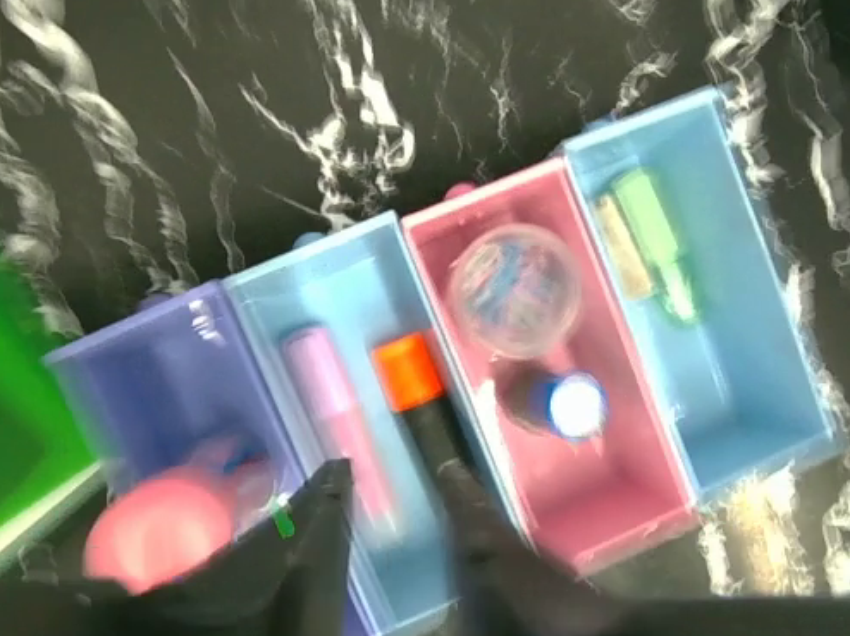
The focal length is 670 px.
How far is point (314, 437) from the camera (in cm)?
34.1
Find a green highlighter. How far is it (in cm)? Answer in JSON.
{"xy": [661, 236], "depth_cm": 34.3}
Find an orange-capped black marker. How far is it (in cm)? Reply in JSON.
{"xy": [406, 372], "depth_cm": 33.1}
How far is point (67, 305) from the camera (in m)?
0.34
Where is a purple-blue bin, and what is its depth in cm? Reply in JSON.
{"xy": [164, 385], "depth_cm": 34.4}
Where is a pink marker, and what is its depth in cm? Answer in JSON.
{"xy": [336, 409], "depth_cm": 33.4}
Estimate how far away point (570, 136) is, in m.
0.36
